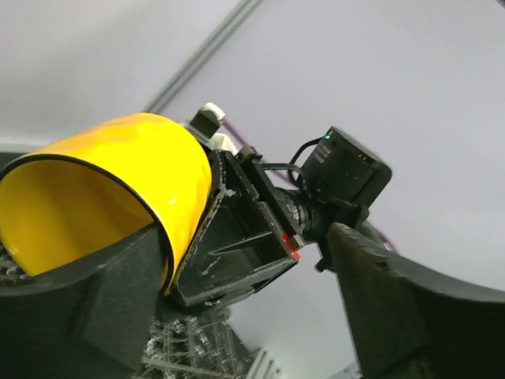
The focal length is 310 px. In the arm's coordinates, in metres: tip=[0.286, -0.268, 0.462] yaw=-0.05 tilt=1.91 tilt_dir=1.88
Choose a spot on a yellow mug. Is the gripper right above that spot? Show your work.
Yellow mug: at (76, 195)
Where the gripper would land: (197, 277)
Error right in the image: about -0.075 m
Error up in the image: about 0.029 m
Image right, in the arm's axes = (cos(yaw), sin(yaw)) = (cos(-0.05), sin(-0.05)) = (0.999, -0.050)
Image up, in the arm's axes = (-sin(yaw), cos(yaw)) = (0.050, 0.999)
Move = error right * image right + error up * image up = -0.075 * (0.999, -0.050) + 0.029 * (0.050, 0.999) = (-0.073, 0.033) m
New position = tip + move = (0.286, -0.268) + (-0.073, 0.033) = (0.213, -0.235) m
Length of the move = sqrt((-0.073)^2 + 0.033^2) = 0.080 m
Lined up (within 0.02 m)? 0.080 >= 0.02, so no
